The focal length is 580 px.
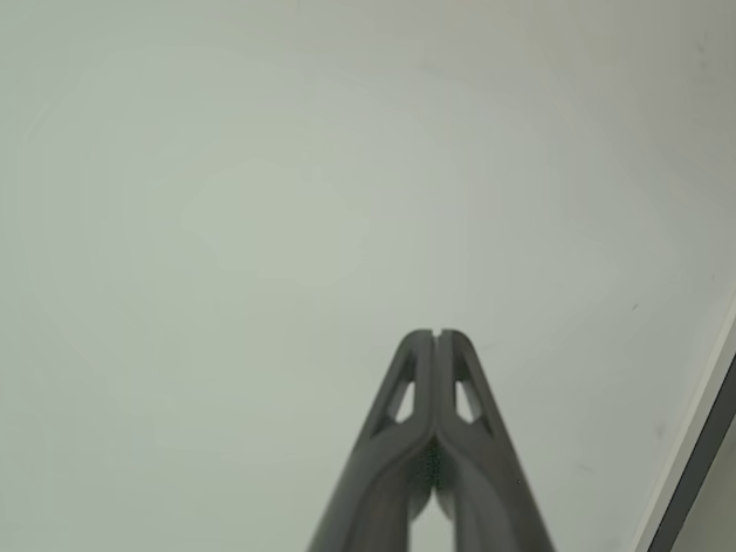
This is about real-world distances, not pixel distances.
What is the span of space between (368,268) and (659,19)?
1.306ft

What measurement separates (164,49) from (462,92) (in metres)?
0.289

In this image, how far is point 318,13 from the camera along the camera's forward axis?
1.835ft

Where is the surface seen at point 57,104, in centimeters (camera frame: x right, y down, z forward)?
(-30.3, -16.8, 61.3)

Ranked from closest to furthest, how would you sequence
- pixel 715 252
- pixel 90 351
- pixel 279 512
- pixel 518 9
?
pixel 518 9 < pixel 715 252 < pixel 90 351 < pixel 279 512

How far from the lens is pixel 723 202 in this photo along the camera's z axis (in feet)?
2.005

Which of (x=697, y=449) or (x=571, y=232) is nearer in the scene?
(x=571, y=232)

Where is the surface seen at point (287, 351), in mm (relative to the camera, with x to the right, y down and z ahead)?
(-101, 96, 738)

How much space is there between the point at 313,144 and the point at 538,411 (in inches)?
17.98

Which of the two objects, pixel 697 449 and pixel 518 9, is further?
pixel 697 449

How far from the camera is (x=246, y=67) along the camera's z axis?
1.922 ft

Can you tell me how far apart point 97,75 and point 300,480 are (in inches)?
22.52

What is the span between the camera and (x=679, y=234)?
63.2 centimetres

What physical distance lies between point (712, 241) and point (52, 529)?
102.0cm

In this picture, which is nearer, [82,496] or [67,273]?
[67,273]

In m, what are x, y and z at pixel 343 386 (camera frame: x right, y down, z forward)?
(-0.032, 0.146, 0.759)

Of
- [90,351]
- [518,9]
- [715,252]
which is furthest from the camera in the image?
[90,351]

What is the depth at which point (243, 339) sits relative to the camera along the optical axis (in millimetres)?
733

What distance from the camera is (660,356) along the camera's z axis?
2.323 ft

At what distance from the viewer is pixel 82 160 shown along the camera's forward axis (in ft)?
2.095

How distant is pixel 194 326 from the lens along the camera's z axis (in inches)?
28.68

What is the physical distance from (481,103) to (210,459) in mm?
602

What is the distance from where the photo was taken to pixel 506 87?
57.5 cm
